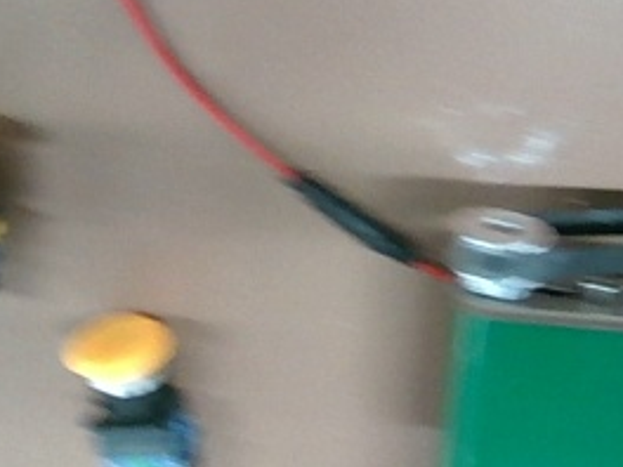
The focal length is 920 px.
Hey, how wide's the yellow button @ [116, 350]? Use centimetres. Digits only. 4.5
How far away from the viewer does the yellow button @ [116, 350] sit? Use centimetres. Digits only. 36.7
